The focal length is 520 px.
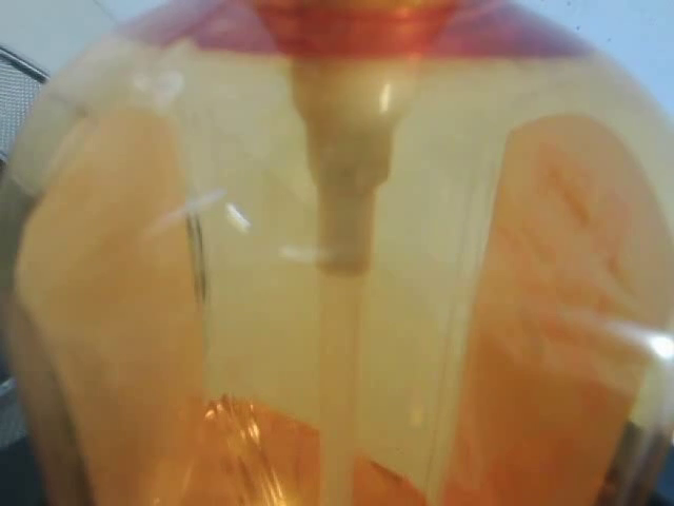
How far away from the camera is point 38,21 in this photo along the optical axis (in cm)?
47.0

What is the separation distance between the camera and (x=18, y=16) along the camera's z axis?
45.1 centimetres

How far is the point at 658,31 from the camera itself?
1.272 feet

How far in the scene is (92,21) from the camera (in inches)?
21.64

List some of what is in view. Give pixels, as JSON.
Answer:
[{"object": "bottle", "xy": [337, 264]}]

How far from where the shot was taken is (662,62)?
1.283 ft

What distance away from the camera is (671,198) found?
0.398 metres

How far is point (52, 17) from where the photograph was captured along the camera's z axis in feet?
1.621
